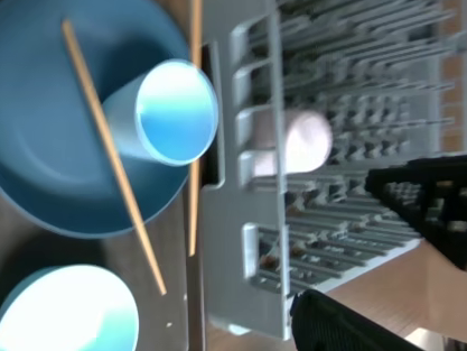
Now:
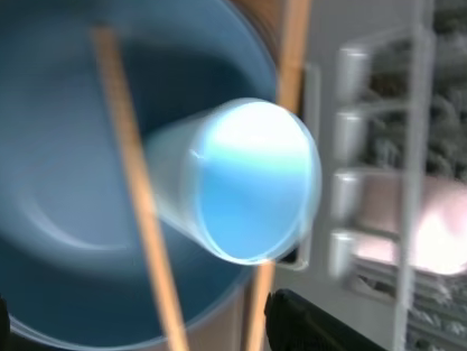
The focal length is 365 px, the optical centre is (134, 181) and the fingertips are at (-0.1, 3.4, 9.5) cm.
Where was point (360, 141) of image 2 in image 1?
[246, 90]
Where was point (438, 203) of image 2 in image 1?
[296, 123]
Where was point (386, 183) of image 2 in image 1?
[264, 113]
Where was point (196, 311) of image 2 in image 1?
[151, 213]
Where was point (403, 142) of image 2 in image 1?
[270, 84]
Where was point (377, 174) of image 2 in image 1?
[258, 109]
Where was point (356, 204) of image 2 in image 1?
[249, 133]
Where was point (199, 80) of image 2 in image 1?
[136, 56]
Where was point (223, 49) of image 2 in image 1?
[149, 33]
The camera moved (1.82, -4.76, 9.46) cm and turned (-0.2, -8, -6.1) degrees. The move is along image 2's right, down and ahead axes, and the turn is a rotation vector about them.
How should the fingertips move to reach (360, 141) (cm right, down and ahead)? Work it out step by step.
Same point in image 1: (246, 90)
Lens distortion: small
With the camera's turn undone = (246, 90) rotated by (0.2, 8, 6.1) degrees = (315, 99)
Parallax in x = 315 - 360 = -45 px
Pixels from centre = 315 - 134 = 181 px
Depth = (focal length * move right - pixels from centre * move ahead) / parallax = (365 * 1.82 - 181 * 9.46) / (-45) = (664.3 - 1712.26) / (-45) = -1047.96 / (-45) = 23.3 cm
Right of the camera = (x - centre x) * depth / focal length = (360 - 134) * 23.3 / 365 = 14.4 cm
Down from the camera = (y - centre y) * depth / focal length = (141 - 181) * 23.3 / 365 = -2.6 cm
From the fingertips = (right, down, depth) - fingertips = (14.4, -2.6, 23.3) - (-0.1, 3.4, 9.5) = (14.5, -6.0, 13.8) cm
Between the fingers? no
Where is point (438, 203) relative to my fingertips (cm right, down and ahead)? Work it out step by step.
Same point in image 1: (296, 123)
Lens distortion: small
With the camera's turn undone = (296, 123) rotated by (0.2, 8, 6.1) degrees = (367, 139)
Parallax in x = 367 - 438 = -71 px
Pixels from centre = 367 - 134 = 233 px
Depth = (focal length * move right - pixels from centre * move ahead) / parallax = (365 * 1.82 - 233 * 9.46) / (-71) = (664.3 - 2204.18) / (-71) = -1539.88 / (-71) = 21.7 cm
Right of the camera ≈ 18.3 cm
Down from the camera ≈ 1.3 cm
From the fingertips = (right, down, depth) - fingertips = (18.3, 1.3, 21.7) - (-0.1, 3.4, 9.5) = (18.4, -2.1, 12.2) cm
Between the fingers? no
